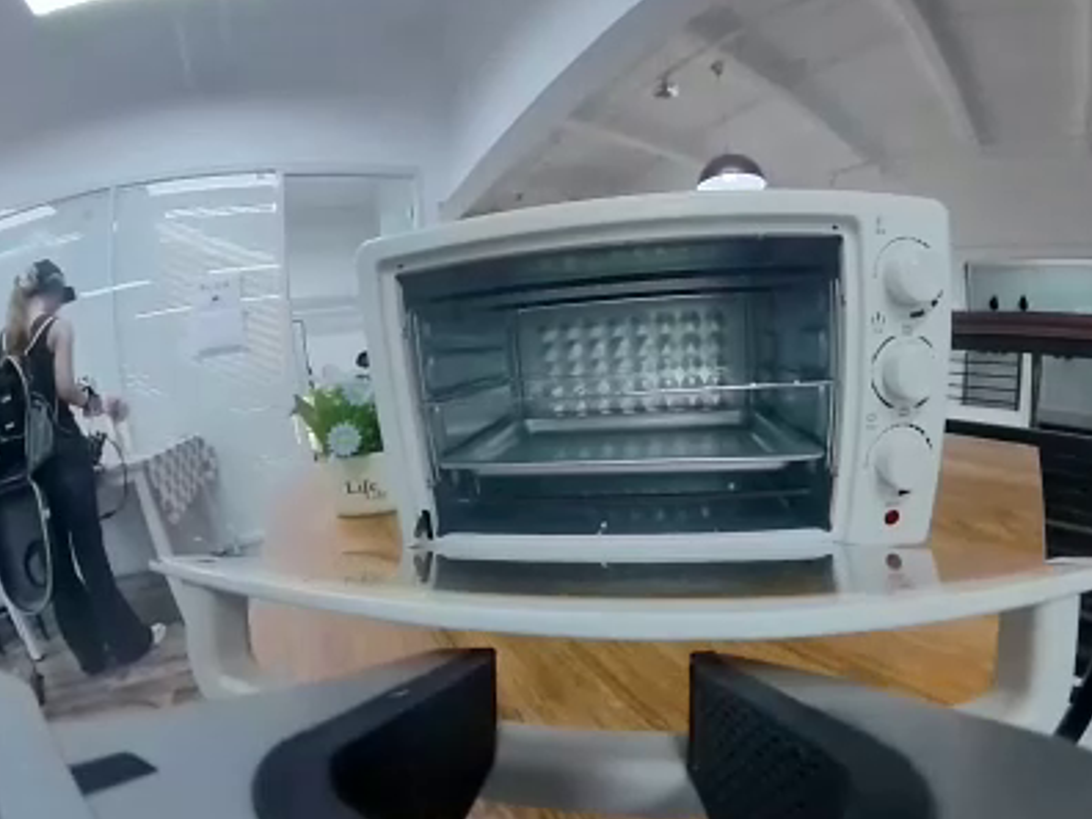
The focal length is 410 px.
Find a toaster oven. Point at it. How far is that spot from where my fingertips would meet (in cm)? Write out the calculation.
Where the fingertips would meet: at (575, 645), depth ~ 10.7 cm
Toaster oven: at (696, 373), depth ~ 50.6 cm
Forward = object depth - fingertip depth = 50.6 - 10.7 = 39.9 cm
Right of the fingertips ~ 12.5 cm
Down from the fingertips ~ -14.7 cm
Total distance = sqrt(forward**2 + right**2 + down**2) = sqrt(39.9**2 + 12.5**2 + (-14.7)**2) = 44.3 cm
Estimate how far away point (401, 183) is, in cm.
265.4
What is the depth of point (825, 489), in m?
0.295
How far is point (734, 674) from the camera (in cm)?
8.3
